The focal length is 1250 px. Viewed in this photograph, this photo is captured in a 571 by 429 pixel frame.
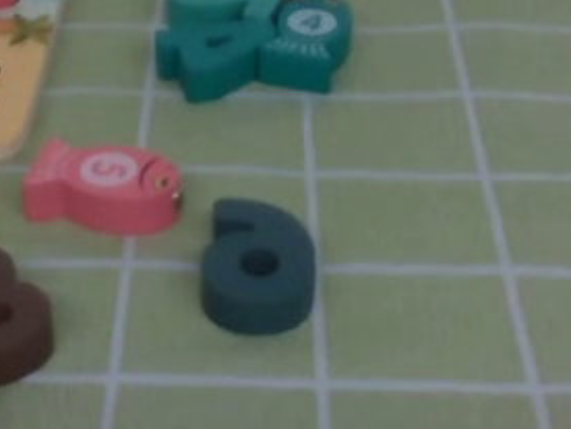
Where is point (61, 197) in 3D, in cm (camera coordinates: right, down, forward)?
(-5.6, -0.4, 30.9)

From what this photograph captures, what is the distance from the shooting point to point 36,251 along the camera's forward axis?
30.3cm

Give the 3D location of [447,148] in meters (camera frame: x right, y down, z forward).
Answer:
(0.044, -0.018, 0.344)

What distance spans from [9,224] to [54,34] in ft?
0.291

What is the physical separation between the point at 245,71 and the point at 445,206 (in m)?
0.074

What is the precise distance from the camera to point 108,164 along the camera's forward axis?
31.2cm

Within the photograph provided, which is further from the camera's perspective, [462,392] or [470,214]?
[470,214]

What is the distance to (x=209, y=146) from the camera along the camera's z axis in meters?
0.340

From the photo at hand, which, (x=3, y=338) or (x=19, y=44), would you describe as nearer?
(x=3, y=338)

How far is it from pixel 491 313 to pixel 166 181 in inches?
3.34

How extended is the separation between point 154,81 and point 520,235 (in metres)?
0.116

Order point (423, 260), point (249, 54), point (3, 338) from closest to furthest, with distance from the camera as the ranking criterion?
1. point (3, 338)
2. point (423, 260)
3. point (249, 54)

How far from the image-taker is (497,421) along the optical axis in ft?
0.885

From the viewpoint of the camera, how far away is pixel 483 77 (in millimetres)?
372

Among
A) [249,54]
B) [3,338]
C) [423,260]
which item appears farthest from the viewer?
[249,54]

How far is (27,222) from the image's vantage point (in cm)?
31.1

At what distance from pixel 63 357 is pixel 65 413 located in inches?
0.65

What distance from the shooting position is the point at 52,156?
12.41 inches

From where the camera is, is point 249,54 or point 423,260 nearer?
point 423,260

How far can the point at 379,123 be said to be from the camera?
0.352 metres

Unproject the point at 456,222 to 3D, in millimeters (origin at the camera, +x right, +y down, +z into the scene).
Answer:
(43, 2, 320)

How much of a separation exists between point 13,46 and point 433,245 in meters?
0.141

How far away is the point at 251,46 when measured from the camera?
358 mm
